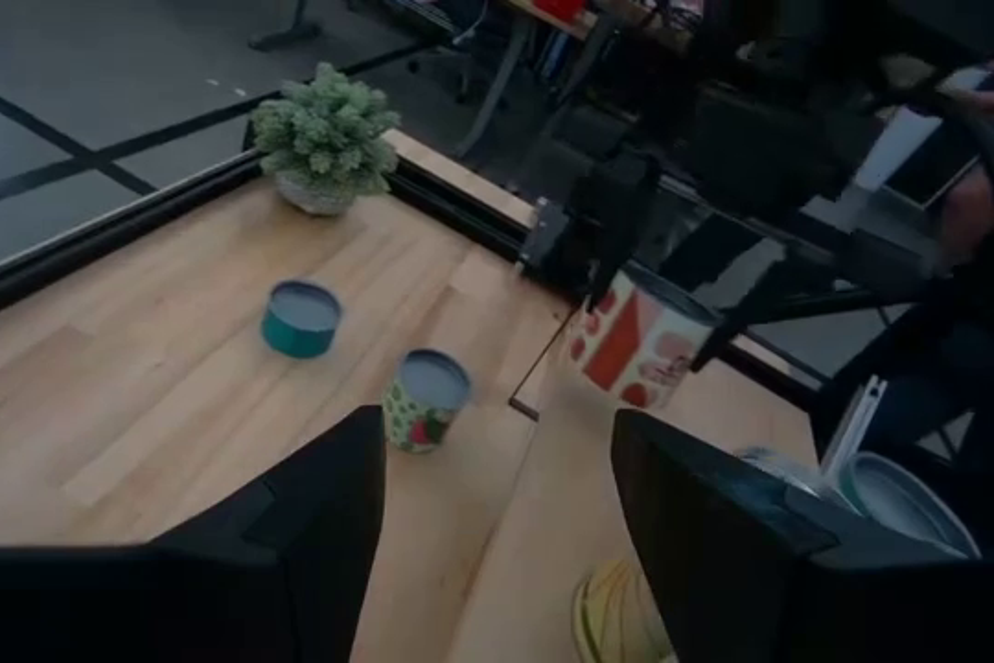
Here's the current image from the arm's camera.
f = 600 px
Question: What's the camera depth reading for the green plant (cm)?
Answer: approximately 58.4 cm

Question: What's the teal can near (302, 317)'s width (cm)?
Answer: approximately 5.9 cm

Question: What distance is there between the green-and-red labelled can near (424, 400) and the green plant near (330, 127) (cm)?
Answer: approximately 30.3 cm

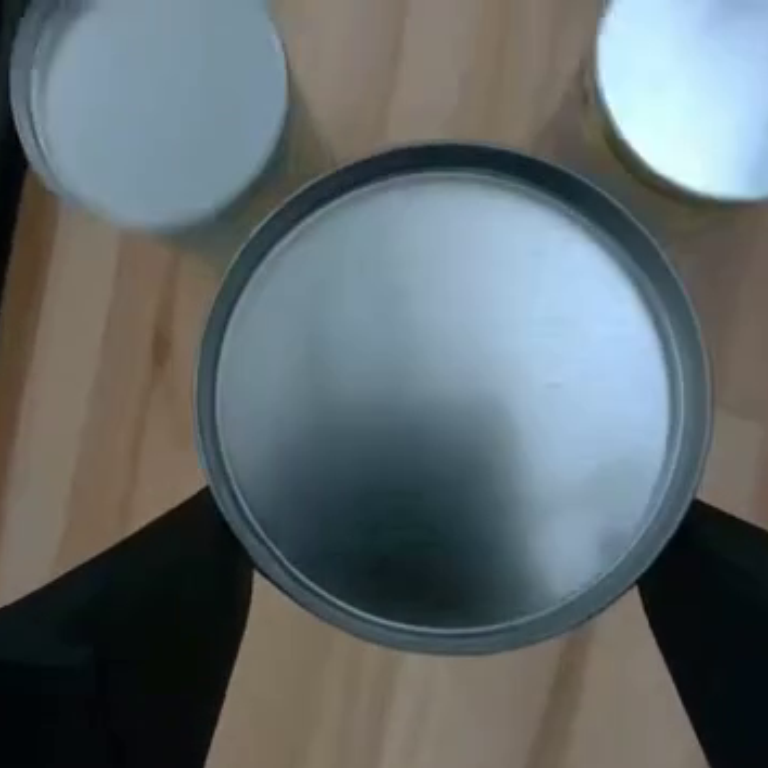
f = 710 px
Question: What's the camera depth reading for the lifted can (cm)?
Answer: approximately 9.3 cm

Question: What's the lifted can's width (cm)?
Answer: approximately 6.7 cm

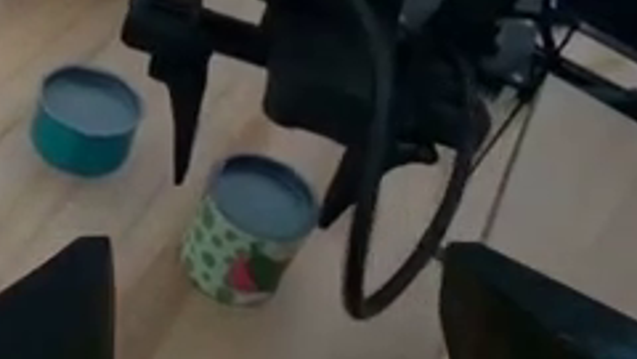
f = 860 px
Question: What's the camera depth reading for the teal can (cm)?
Answer: approximately 51.4 cm

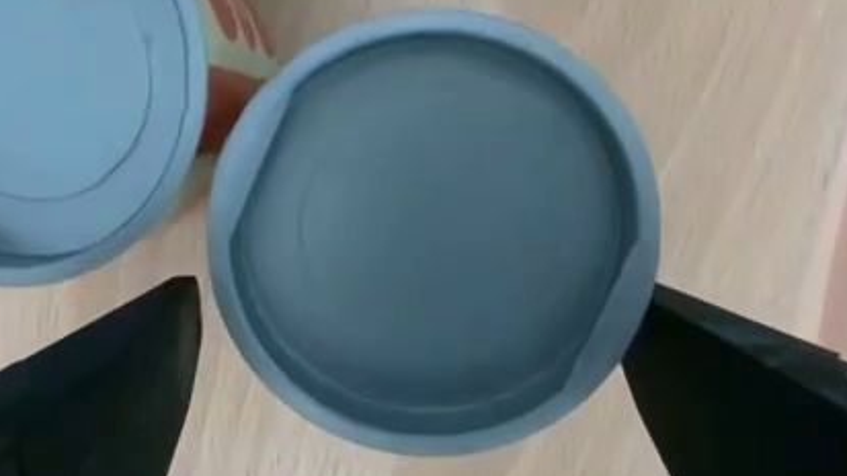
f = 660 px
Question: What's the camera depth reading for the bluish-grey can (cm)?
Answer: approximately 9.7 cm

